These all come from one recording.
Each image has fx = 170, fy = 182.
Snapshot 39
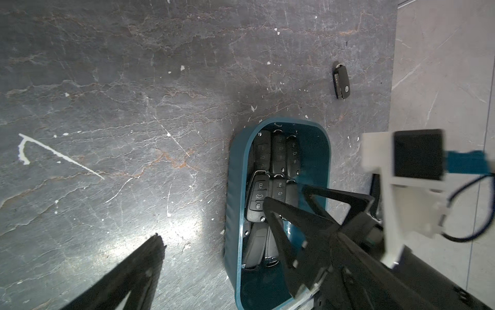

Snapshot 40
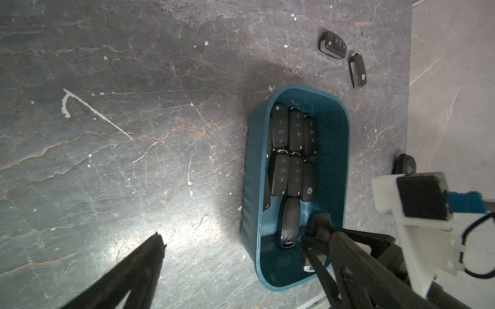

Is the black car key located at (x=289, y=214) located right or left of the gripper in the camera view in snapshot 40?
Right.

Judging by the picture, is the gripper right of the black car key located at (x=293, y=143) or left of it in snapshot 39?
Left.

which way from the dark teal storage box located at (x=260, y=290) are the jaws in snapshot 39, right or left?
Left.

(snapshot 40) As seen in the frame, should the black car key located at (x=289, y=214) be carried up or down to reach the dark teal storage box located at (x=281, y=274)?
Down.

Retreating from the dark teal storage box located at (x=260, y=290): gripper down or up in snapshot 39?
Up.

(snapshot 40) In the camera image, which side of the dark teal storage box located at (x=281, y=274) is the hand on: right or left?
Left.

